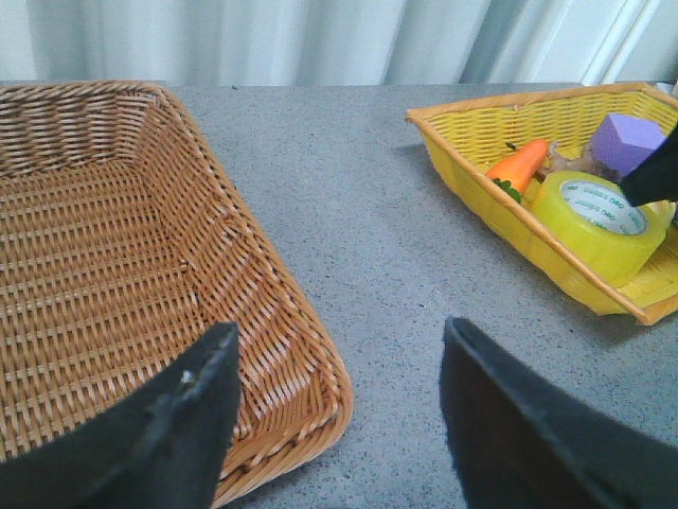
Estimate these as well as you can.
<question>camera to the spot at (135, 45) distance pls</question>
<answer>55.0 centimetres</answer>
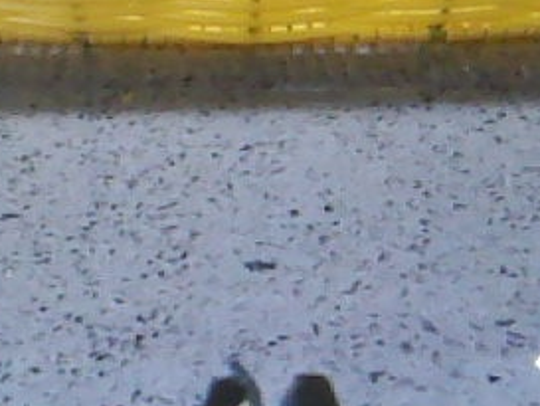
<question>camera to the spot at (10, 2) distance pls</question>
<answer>23.1 centimetres</answer>
